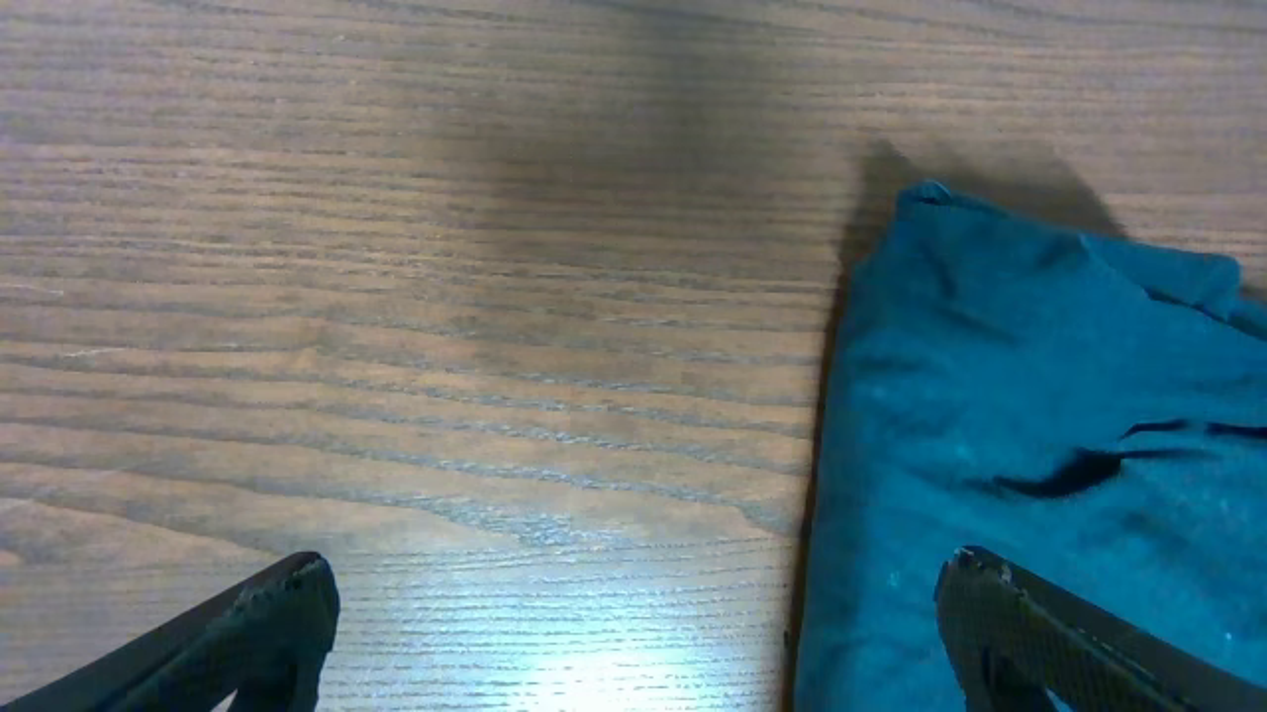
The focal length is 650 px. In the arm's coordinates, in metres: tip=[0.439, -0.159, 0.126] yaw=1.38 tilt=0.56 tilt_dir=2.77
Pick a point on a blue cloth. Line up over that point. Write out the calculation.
Blue cloth: at (1044, 343)
Going straight down, the gripper lands at: (592, 487)
Error right in the picture ≈ 0.130 m
Error up in the picture ≈ 0.049 m
Picture right, in the arm's axes = (cos(yaw), sin(yaw)) = (cos(1.38), sin(1.38)) = (0.190, 0.982)
Picture up, in the arm's axes = (-sin(yaw), cos(yaw)) = (-0.982, 0.190)
Move = error right × picture right + error up × picture up = 0.130 × (0.190, 0.982) + 0.049 × (-0.982, 0.190) = (-0.023, 0.137) m
New position = tip + move = (0.439, -0.159) + (-0.023, 0.137) = (0.416, -0.022) m
Length of the move = √((-0.023)² + 0.137²) = 0.139 m
Lined up before the move (within 0.02 m)? 0.139 ≥ 0.02, so no
